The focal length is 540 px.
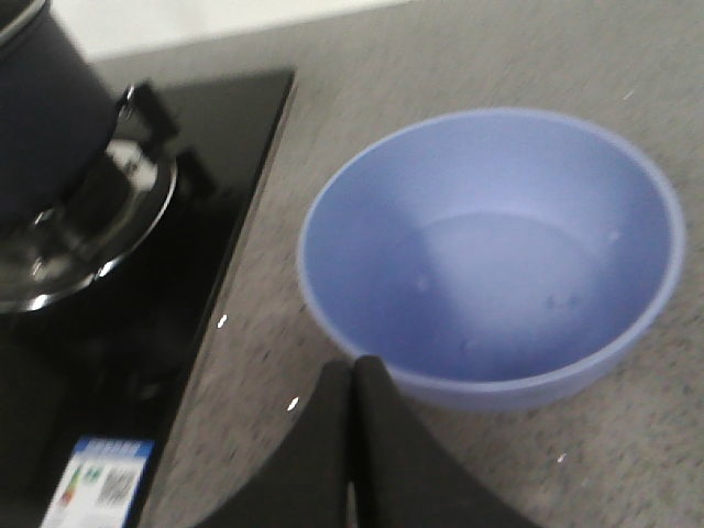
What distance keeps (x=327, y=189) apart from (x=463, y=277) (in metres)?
0.084

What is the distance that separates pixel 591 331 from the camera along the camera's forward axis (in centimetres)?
23.4

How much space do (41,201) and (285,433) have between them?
0.661 ft

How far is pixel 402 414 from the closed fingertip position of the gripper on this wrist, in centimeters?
3.0

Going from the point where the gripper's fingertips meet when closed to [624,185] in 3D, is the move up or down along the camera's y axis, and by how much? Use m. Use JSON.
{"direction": "up", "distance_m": 0.060}

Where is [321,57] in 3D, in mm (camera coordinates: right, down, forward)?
(-31, -175, 485)

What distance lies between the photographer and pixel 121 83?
55.4 centimetres

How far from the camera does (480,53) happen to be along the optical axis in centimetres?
42.6

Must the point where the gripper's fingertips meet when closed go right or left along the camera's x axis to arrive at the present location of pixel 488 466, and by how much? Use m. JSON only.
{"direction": "right", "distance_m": 0.054}

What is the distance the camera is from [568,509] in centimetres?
20.9

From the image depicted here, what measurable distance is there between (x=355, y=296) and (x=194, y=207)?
0.179m

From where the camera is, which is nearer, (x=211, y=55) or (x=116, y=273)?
(x=116, y=273)

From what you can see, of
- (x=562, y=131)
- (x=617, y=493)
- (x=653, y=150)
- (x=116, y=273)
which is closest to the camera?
(x=617, y=493)

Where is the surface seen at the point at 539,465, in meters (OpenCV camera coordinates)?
(0.074, 0.087, 0.221)

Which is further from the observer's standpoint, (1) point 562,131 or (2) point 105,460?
(2) point 105,460

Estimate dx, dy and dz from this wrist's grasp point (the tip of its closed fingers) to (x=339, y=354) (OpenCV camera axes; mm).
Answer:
(-10, 21, 163)

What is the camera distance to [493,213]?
289 mm

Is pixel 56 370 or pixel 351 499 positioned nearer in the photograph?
pixel 351 499

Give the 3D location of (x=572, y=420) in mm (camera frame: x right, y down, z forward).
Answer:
(91, 71, 229)

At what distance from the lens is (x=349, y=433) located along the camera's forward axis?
0.087 metres

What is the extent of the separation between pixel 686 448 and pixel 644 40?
0.293 meters

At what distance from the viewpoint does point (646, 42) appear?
380mm

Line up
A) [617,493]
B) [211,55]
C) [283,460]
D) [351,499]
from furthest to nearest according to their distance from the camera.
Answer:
[211,55]
[617,493]
[351,499]
[283,460]

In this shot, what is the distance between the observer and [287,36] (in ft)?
1.737

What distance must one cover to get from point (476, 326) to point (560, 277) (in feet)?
0.150

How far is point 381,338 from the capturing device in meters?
0.256

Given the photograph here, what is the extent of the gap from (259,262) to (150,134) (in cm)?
15.7
